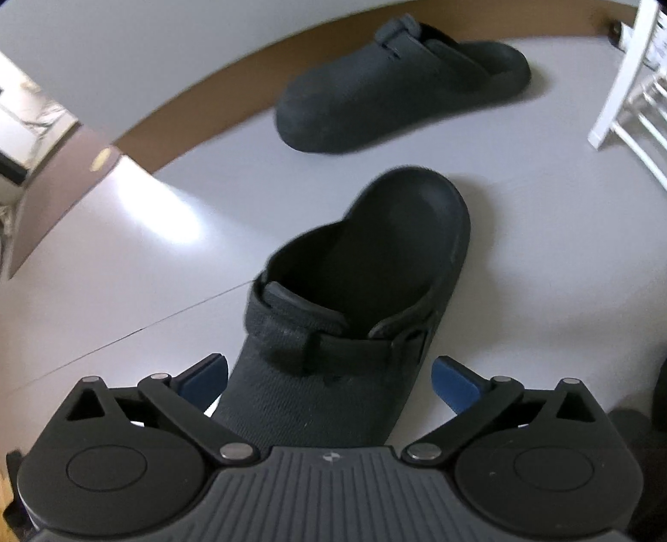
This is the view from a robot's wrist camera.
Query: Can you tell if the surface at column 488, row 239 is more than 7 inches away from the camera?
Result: Yes
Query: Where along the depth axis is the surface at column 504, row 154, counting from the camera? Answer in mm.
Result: Its depth is about 248 millimetres.
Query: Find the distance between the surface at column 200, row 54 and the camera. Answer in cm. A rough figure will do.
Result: The surface at column 200, row 54 sits about 25 centimetres away.
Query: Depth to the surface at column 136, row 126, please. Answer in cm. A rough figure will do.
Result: I'd estimate 30 centimetres.
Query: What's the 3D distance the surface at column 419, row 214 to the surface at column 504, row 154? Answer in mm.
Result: About 128 millimetres, straight-line.
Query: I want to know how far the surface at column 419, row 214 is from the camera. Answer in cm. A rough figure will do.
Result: Roughly 21 centimetres from the viewpoint.
